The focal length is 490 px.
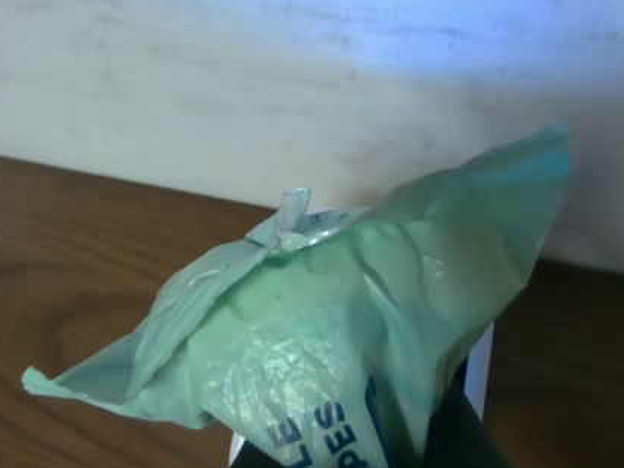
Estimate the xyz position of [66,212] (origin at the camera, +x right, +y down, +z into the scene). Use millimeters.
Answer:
(-165, -14, 343)

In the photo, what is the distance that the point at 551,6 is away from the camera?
0.467 ft

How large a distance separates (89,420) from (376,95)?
221 mm

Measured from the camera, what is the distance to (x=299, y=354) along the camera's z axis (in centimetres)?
6.9

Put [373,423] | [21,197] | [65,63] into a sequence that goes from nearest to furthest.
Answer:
1. [373,423]
2. [65,63]
3. [21,197]

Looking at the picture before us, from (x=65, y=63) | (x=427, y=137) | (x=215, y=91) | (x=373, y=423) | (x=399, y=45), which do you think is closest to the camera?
(x=373, y=423)

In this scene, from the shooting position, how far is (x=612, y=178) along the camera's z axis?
19.4cm

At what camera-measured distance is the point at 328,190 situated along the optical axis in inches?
10.71

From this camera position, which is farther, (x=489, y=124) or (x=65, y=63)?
(x=65, y=63)

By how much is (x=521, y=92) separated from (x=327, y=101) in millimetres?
81

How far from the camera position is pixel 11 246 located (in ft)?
1.103

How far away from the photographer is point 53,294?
310 mm

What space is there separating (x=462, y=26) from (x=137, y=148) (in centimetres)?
21.6

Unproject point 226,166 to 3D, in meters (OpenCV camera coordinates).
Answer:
(-0.049, -0.040, 0.288)

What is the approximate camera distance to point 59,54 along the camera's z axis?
0.251 m

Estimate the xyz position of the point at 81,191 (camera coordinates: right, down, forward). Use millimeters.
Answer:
(-159, -29, 350)

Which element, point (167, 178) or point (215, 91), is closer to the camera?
point (215, 91)

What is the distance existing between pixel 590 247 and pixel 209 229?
22.0 centimetres

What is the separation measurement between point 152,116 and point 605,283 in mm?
260

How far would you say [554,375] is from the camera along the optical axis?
9.15 inches

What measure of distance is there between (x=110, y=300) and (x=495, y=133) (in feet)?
0.776

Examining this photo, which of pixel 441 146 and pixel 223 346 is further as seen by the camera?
pixel 441 146

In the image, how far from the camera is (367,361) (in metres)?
0.068
